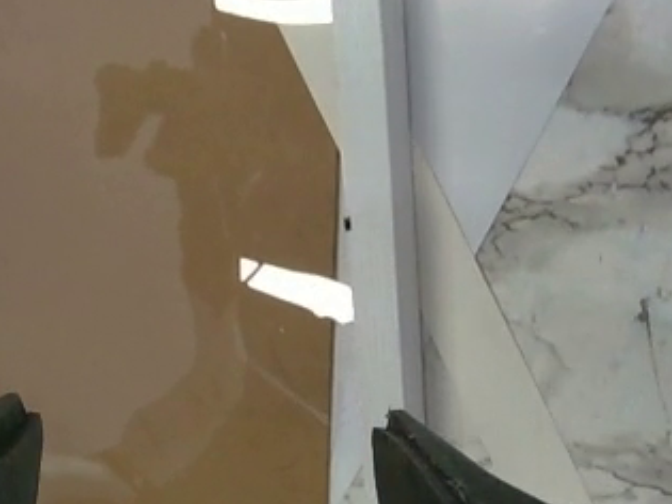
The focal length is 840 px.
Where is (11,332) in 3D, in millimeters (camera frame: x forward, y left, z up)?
(391, 158, -38)

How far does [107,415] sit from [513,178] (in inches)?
8.38

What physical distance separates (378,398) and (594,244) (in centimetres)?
9.1

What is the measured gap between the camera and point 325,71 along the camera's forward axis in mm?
282

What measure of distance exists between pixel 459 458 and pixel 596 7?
161mm

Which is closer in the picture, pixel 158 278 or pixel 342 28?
pixel 342 28

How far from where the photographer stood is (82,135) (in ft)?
1.122

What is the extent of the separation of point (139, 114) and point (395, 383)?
0.143m

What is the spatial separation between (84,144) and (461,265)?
168mm

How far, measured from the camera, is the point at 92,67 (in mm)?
332

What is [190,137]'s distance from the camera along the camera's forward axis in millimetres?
314

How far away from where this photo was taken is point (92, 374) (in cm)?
36.8

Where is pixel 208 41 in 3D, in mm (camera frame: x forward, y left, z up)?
(302, 46, 75)

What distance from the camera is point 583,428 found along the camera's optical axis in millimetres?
262

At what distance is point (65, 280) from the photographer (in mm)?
365

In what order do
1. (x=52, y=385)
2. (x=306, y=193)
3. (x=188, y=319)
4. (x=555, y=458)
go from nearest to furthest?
1. (x=555, y=458)
2. (x=306, y=193)
3. (x=188, y=319)
4. (x=52, y=385)

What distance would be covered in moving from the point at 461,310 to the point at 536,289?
25 mm

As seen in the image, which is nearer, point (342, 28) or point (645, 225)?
point (645, 225)

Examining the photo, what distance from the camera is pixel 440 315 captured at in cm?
27.8

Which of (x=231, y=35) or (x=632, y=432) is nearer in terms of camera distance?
(x=632, y=432)

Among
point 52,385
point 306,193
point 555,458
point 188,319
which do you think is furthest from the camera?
point 52,385

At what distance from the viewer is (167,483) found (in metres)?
0.358

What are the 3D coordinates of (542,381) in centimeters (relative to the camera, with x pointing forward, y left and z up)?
(26.6, -6.3, -4.0)
